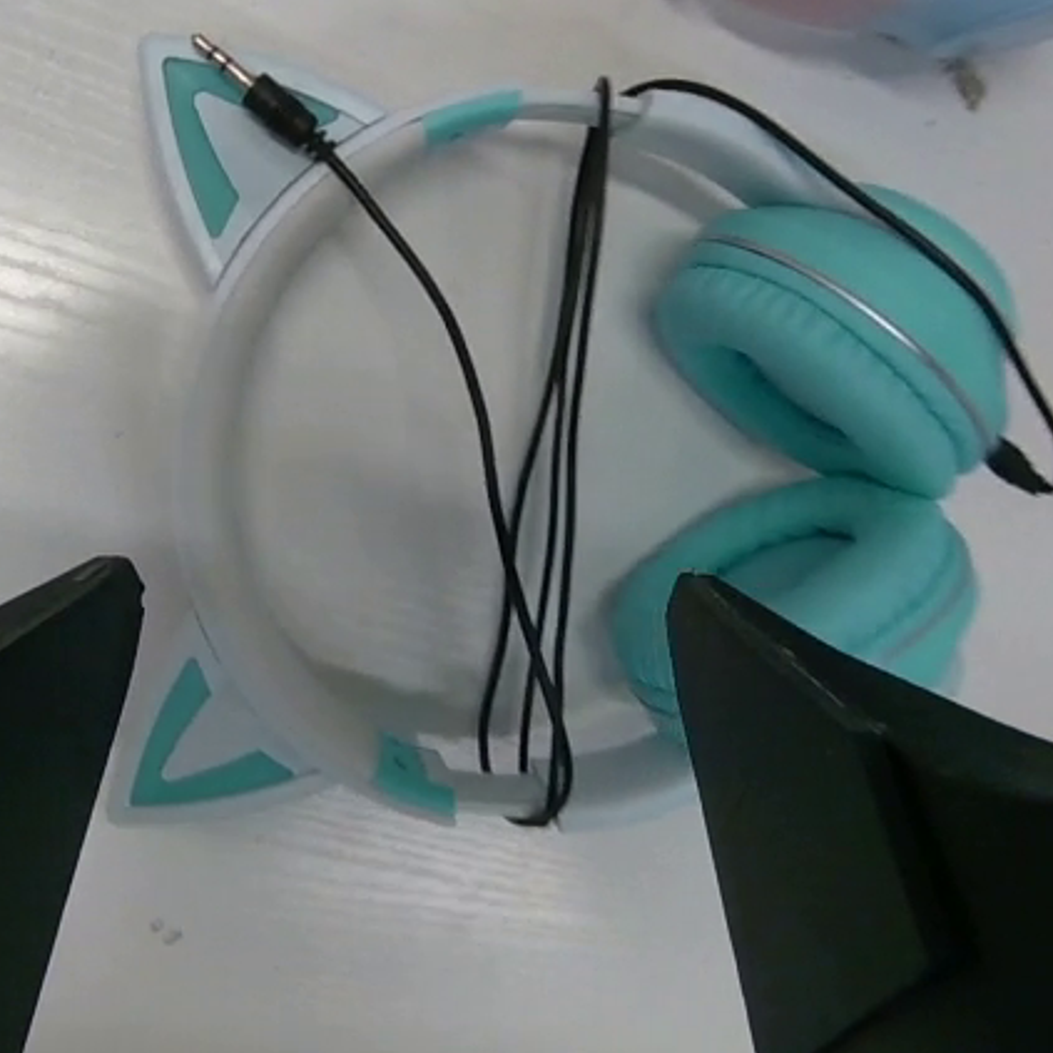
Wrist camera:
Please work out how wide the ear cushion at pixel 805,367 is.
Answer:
It's about 6 centimetres across.
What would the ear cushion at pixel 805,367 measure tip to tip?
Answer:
My estimate is 8 centimetres.
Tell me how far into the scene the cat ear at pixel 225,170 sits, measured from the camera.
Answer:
That's 22 centimetres.
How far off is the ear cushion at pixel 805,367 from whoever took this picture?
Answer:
That's 22 centimetres.
